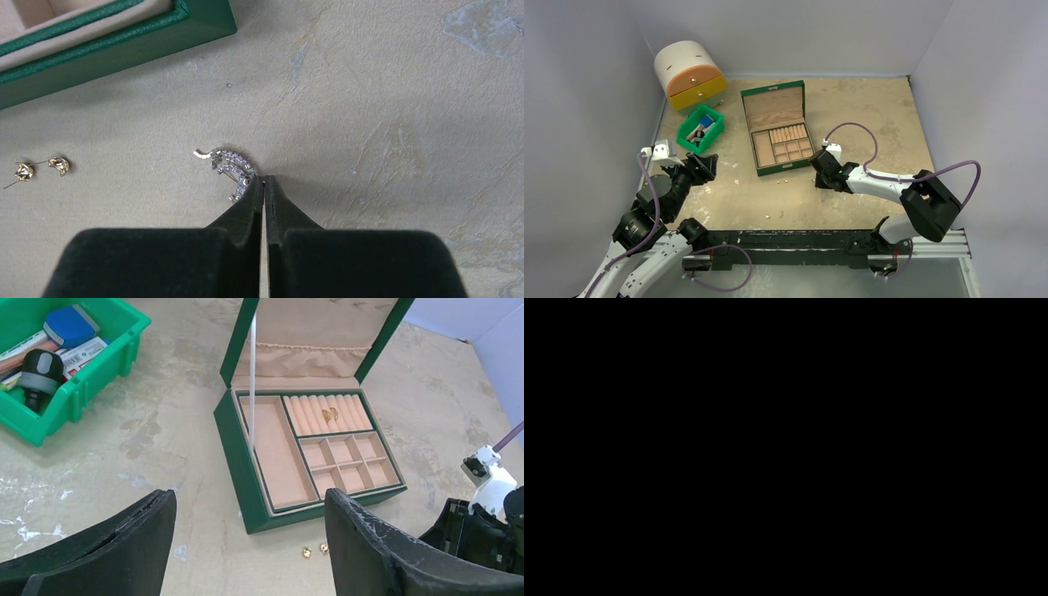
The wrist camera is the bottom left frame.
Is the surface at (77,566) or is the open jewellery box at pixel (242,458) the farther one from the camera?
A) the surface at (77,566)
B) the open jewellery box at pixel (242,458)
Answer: B)
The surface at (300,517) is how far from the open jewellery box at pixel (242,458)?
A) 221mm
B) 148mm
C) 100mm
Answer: C)
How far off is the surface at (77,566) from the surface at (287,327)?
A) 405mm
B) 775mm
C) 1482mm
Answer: A)
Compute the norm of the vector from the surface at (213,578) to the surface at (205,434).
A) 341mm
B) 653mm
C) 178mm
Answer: C)
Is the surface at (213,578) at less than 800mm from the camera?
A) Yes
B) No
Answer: A)
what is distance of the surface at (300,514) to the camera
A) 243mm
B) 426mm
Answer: B)
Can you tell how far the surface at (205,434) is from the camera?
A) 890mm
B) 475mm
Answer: B)
